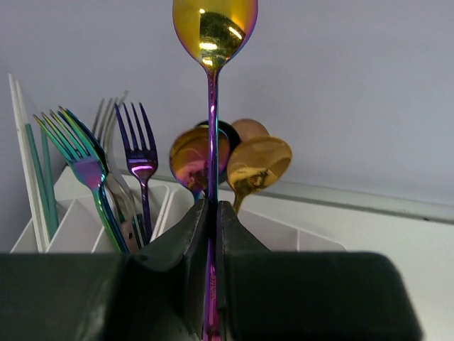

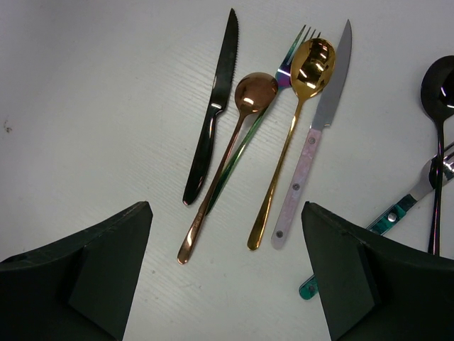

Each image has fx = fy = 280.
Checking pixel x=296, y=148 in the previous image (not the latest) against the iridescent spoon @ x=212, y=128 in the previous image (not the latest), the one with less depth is the iridescent spoon @ x=212, y=128 in the previous image (not the latest).
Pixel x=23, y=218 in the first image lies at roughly 14.3 inches from the camera.
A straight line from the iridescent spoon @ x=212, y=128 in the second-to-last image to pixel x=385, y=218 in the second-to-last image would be 11.5 inches long.
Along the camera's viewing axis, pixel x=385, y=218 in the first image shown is 13.0 inches out.
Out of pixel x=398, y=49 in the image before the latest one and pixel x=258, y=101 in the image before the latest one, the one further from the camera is pixel x=258, y=101 in the image before the latest one.
